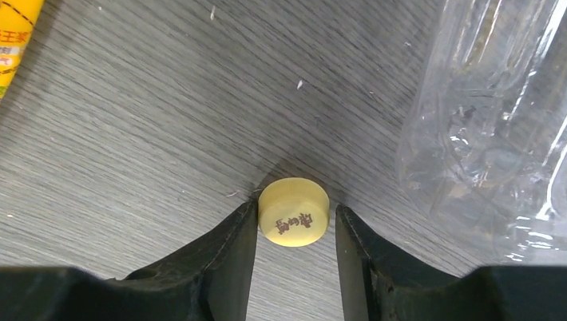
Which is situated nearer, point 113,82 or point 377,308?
point 377,308

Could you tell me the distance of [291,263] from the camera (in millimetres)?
173

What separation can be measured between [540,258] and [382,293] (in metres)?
0.160

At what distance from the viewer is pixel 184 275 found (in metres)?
0.072

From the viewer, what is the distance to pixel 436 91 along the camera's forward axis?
4.68 inches

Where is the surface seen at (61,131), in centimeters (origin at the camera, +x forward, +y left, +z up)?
(13.1, 8.2, 1.1)

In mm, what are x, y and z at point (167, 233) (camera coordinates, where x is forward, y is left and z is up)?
(162, 54, -34)

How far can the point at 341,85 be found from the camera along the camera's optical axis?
0.389 ft

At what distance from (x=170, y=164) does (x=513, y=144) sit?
135mm

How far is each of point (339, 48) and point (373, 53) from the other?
1.1 centimetres

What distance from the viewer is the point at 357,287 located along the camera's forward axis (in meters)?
0.084

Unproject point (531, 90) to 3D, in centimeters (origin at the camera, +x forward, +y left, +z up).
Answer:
(11.8, -8.8, 2.5)

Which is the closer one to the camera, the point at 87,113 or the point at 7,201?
the point at 87,113

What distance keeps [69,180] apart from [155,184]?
0.035 m

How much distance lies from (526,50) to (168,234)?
0.160m

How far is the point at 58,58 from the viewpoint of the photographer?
0.116 m

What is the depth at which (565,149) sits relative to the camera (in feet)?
0.430

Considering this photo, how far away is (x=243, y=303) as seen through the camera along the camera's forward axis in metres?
0.117

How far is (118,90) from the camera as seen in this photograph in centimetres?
12.2

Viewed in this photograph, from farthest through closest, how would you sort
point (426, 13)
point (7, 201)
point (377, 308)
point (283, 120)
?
point (7, 201)
point (283, 120)
point (426, 13)
point (377, 308)

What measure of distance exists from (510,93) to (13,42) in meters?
0.153

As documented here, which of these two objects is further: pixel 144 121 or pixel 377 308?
pixel 144 121

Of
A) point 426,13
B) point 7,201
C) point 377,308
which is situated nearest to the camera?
point 377,308
